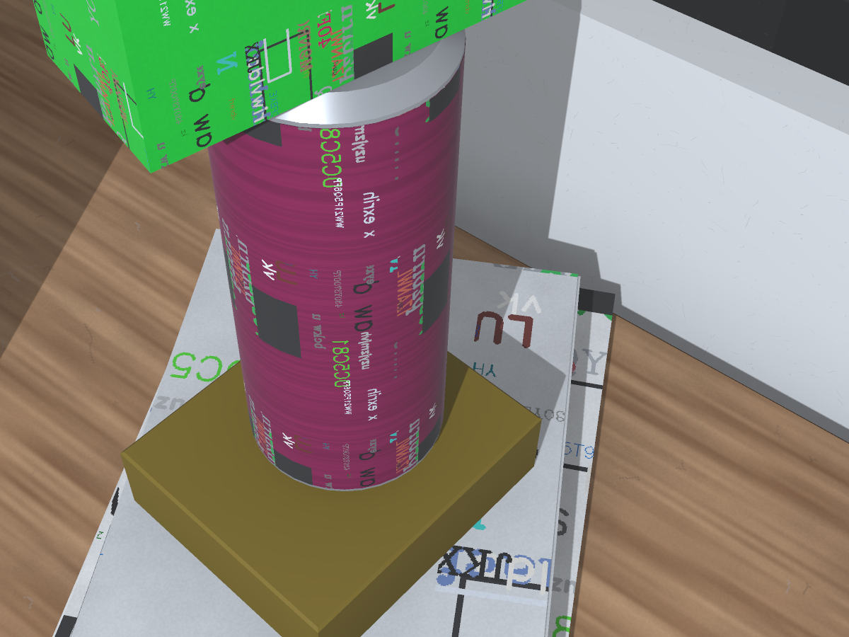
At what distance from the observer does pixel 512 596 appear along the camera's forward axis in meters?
0.33

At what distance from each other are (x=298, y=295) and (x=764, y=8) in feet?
4.81

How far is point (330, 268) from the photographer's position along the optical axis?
0.25 meters

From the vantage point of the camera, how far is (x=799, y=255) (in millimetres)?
389

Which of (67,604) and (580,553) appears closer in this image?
(67,604)

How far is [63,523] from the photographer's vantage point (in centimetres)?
38.4

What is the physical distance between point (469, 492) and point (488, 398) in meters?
0.03

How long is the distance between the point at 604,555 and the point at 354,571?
0.10 metres

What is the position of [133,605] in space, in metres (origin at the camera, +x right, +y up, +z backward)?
(-0.078, -0.077, -0.330)

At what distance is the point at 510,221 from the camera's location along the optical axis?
468 mm

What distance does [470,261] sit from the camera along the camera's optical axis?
41.2 centimetres

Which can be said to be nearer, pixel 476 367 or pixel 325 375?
pixel 325 375

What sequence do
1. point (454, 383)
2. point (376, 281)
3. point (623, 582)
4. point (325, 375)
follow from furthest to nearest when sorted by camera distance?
point (623, 582)
point (454, 383)
point (325, 375)
point (376, 281)

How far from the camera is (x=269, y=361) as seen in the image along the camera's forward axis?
28.5cm

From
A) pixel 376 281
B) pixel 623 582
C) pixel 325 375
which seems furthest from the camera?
pixel 623 582

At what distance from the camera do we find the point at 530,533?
0.35 m

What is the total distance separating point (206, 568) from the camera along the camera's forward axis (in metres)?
0.34

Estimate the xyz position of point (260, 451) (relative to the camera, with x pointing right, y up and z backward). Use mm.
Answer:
(-44, -36, -331)

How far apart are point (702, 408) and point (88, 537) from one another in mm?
206

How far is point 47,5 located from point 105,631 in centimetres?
18.0

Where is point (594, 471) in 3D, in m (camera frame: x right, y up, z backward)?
(0.056, -0.050, -0.400)
